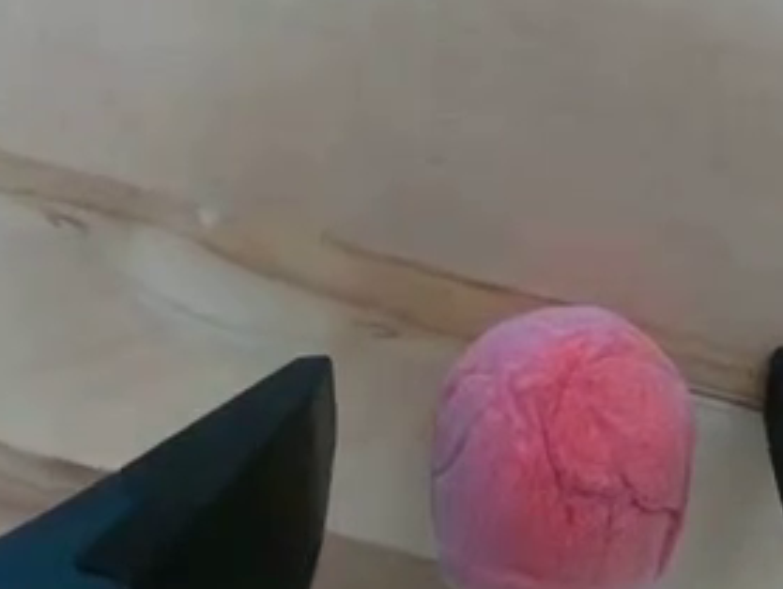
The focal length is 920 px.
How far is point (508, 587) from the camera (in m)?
0.093
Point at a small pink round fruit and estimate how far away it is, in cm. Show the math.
Position in the image: (561, 421)
Endpoints: (435, 449), (689, 483)
Apparent size = sqrt((689 - 435)**2 + (483 - 449)**2) = 256 px
Actual size ~ 2.6 cm
Depth = focal length * actual size / apparent size = 920 * 2.6 / 256 = 9.3 cm
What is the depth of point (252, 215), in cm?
10.3
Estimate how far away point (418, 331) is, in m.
0.106
